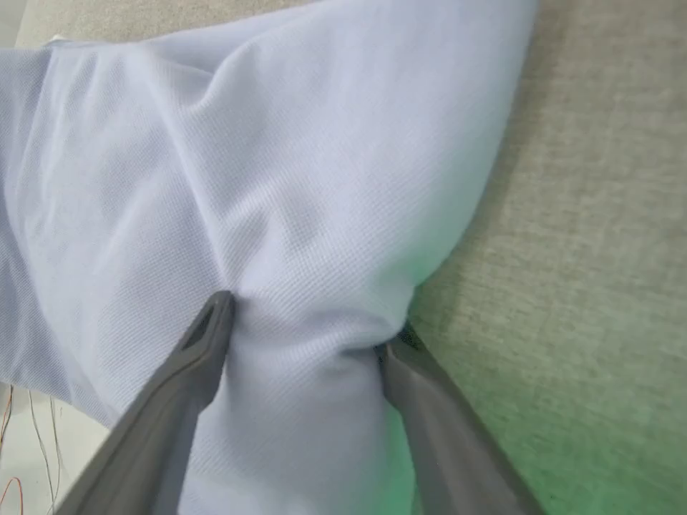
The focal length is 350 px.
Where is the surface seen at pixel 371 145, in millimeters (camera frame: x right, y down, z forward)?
(6, -25, 81)

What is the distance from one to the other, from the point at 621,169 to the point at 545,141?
1.4 centimetres

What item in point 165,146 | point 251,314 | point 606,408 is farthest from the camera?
point 165,146

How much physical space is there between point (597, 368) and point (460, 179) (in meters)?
0.044

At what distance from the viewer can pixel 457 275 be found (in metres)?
0.082

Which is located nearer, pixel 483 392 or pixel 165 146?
pixel 483 392

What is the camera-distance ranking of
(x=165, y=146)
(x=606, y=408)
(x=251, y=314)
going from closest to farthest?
(x=606, y=408) → (x=251, y=314) → (x=165, y=146)

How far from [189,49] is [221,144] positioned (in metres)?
0.049

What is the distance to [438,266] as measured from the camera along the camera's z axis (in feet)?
0.282

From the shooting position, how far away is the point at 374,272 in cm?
7.9

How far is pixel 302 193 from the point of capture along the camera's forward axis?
8.8 centimetres

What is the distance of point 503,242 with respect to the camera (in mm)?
77

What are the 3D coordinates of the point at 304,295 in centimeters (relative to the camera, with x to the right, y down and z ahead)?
(-0.9, 0.9, 8.2)

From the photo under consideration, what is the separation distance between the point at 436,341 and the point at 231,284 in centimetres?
5.6

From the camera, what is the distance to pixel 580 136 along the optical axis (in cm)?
7.1

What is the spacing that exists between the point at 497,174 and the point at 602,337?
3.7cm

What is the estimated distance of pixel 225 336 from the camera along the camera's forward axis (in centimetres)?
8.7

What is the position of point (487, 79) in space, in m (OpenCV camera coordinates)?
(0.028, -0.035, 0.073)

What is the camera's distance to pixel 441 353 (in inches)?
3.28

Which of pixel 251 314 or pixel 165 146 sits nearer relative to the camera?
pixel 251 314

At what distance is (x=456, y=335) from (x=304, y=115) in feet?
0.215

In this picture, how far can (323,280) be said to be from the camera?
3.18 inches
